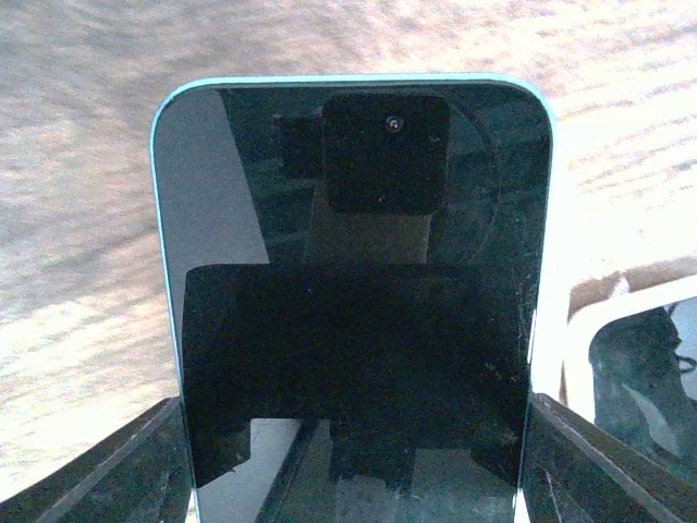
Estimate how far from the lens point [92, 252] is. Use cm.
Around 13.2 cm

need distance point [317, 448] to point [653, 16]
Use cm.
Around 18.3 cm

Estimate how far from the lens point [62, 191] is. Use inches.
Around 5.0 in

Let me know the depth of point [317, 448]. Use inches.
Around 3.4 in

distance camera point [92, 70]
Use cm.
Around 12.3 cm

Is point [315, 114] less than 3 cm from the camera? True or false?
False

